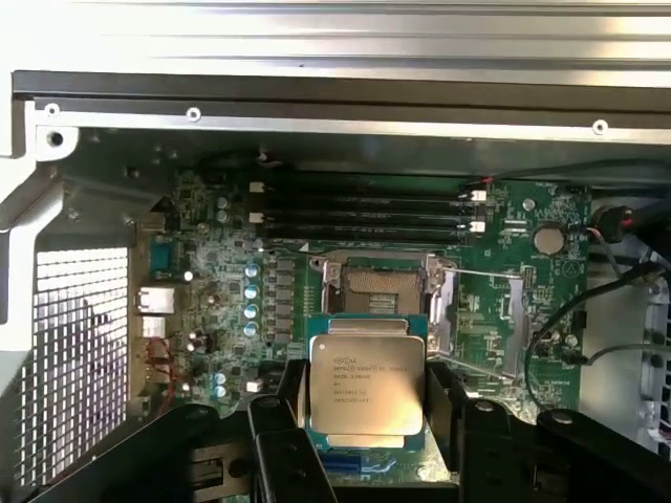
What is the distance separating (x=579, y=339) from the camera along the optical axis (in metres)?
0.293

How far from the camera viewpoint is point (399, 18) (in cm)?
13.5

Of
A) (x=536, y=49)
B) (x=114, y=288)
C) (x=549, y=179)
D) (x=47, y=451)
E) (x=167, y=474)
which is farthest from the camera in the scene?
(x=549, y=179)

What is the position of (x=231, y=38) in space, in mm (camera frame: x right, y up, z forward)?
(-35, 73, 137)

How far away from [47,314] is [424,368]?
0.167 metres

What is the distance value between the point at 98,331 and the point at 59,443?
0.059 m

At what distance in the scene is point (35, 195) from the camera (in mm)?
157

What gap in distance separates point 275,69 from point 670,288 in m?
0.318

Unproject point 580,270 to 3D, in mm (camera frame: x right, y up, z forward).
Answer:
(175, -10, 291)

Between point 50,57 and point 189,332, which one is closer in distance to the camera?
point 50,57

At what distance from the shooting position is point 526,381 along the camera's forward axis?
283mm

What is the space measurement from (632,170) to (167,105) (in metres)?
0.256

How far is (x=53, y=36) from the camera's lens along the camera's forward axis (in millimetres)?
140

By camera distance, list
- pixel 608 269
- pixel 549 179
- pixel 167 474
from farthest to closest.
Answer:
pixel 608 269 → pixel 549 179 → pixel 167 474

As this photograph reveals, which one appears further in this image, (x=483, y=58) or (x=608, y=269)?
(x=608, y=269)

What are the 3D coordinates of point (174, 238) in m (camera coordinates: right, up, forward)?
(-0.117, 0.013, 0.300)

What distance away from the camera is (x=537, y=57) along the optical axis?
0.135m

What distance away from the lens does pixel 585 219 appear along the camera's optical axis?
0.290m

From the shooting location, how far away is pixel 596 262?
30.7cm

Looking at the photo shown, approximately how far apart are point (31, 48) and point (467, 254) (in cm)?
26.0

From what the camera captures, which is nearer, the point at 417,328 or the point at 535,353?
the point at 417,328

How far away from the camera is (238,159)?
0.267 metres

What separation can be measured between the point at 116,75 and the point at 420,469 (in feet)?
0.996
